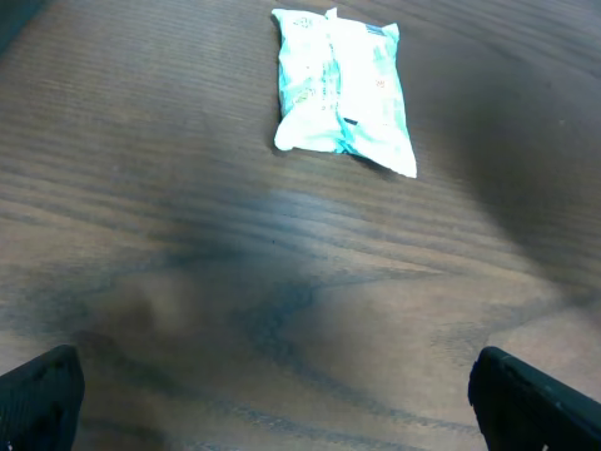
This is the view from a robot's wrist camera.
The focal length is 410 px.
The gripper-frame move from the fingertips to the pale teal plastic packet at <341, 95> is 4 cm to the right, 4 cm up and 17 cm forward.
